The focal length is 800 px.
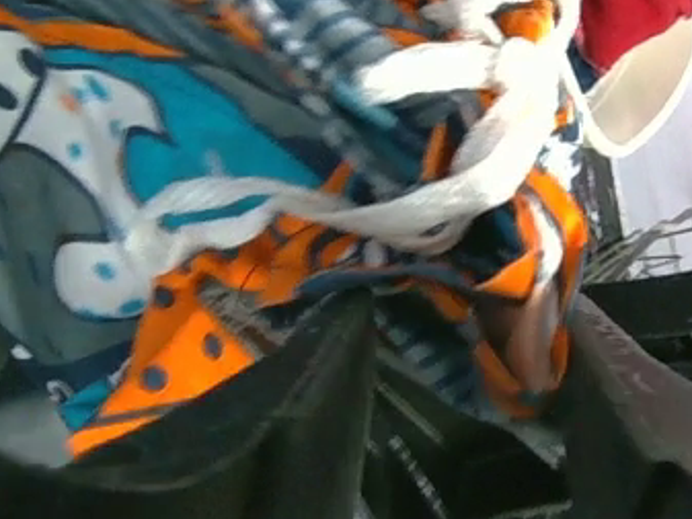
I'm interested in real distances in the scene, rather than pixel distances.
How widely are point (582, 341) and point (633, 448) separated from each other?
0.125ft

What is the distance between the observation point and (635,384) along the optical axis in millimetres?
92

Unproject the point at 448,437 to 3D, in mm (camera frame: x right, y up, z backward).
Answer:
(25, -43, -194)

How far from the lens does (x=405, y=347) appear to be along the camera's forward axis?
0.515 ft

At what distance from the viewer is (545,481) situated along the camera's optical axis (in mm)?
178

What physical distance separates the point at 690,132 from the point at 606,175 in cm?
11.1

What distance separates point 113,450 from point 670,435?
0.173ft

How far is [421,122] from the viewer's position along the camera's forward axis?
0.133 meters

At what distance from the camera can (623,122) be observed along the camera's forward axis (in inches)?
25.78

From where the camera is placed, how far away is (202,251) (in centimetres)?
16.8

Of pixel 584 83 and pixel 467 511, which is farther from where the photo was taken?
pixel 584 83

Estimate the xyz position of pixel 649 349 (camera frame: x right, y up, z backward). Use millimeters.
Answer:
(67, -20, -170)

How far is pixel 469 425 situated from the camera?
187 mm

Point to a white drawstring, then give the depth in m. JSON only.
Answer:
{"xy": [516, 103], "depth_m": 0.128}

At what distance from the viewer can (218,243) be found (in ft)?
0.541

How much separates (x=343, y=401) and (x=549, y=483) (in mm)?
86

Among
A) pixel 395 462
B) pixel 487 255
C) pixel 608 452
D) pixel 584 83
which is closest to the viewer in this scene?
pixel 608 452

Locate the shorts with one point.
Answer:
(120, 111)

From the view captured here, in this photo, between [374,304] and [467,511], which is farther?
[467,511]
